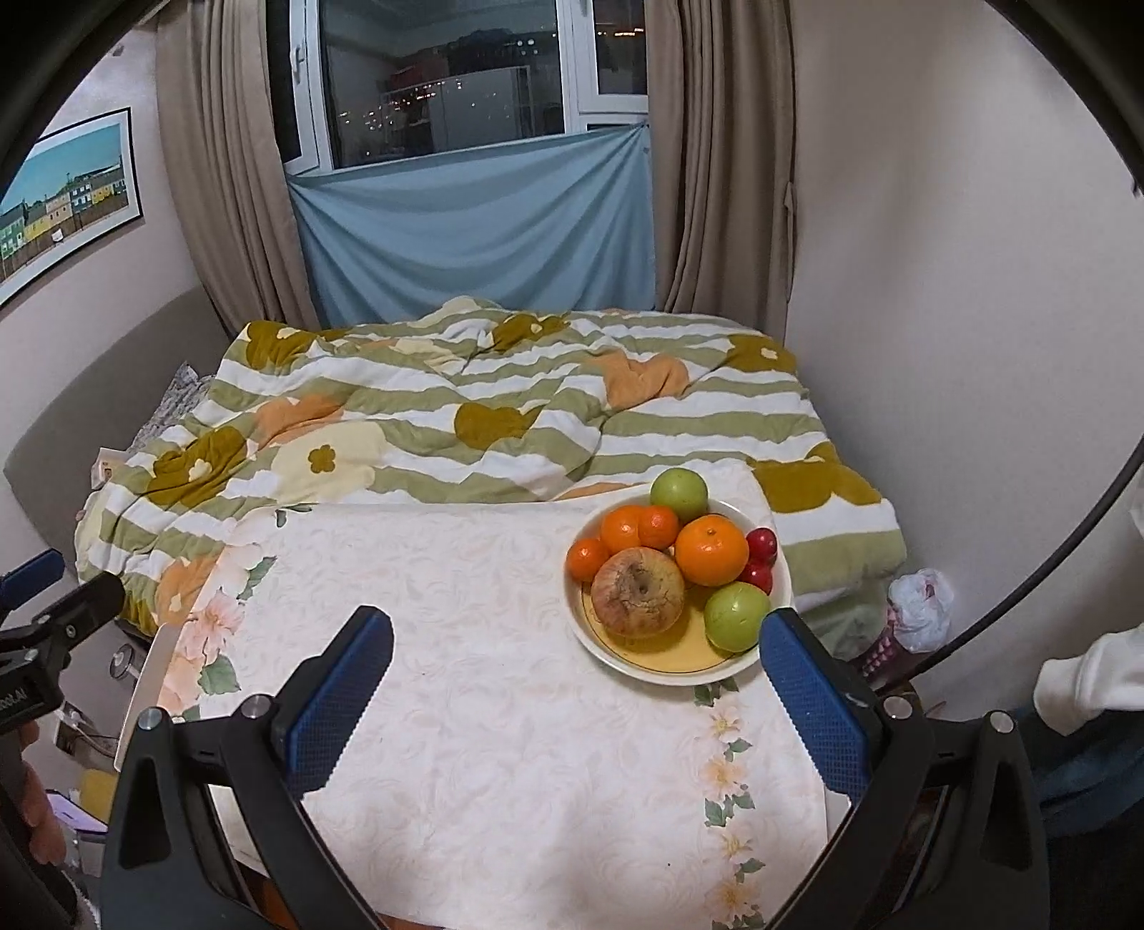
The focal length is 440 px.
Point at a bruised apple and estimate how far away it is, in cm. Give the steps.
Position in the image: (637, 589)
Edges: (590, 592), (684, 592)
Size in the image = 684 - 590 = 94 px
True size ≈ 7.1 cm
Distance from the camera = focal length × true size / size in the image = 440 × 7.1 / 94 = 33.2 cm
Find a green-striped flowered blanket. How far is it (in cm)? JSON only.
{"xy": [554, 428], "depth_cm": 77.7}
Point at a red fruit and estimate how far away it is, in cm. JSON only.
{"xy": [760, 541], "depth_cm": 35.2}
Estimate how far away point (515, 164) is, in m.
1.162
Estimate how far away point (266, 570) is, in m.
0.414
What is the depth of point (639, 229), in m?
1.332
